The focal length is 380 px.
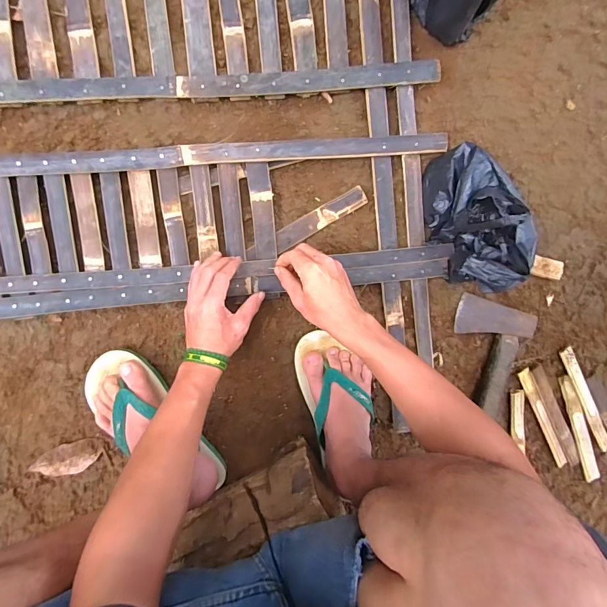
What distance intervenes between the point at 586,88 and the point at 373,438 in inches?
25.71

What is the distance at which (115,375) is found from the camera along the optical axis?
0.55 meters

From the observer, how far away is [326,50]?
54.6cm

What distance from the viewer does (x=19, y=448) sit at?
1.898ft

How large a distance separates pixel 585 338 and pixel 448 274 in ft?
0.93

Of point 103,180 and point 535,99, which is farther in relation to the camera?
point 535,99

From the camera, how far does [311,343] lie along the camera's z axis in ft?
1.91

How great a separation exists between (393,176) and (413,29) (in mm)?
213

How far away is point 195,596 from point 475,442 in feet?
1.09

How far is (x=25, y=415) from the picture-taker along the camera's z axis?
1.882 feet

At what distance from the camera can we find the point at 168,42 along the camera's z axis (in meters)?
0.52

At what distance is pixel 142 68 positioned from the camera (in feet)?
1.73

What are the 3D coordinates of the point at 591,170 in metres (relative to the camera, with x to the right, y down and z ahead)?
(0.465, -0.214, 0.617)

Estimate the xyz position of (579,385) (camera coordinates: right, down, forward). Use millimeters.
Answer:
(470, 140, 650)

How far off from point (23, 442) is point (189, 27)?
64.7 centimetres

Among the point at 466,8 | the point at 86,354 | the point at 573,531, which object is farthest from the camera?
the point at 86,354

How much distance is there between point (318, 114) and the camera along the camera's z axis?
562mm

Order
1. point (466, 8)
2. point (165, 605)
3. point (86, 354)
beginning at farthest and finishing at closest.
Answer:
1. point (86, 354)
2. point (466, 8)
3. point (165, 605)

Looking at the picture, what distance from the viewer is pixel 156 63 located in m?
0.52

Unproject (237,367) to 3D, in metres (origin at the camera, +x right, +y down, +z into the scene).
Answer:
(-0.103, 0.100, 0.596)

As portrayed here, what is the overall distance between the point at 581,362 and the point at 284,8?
733mm
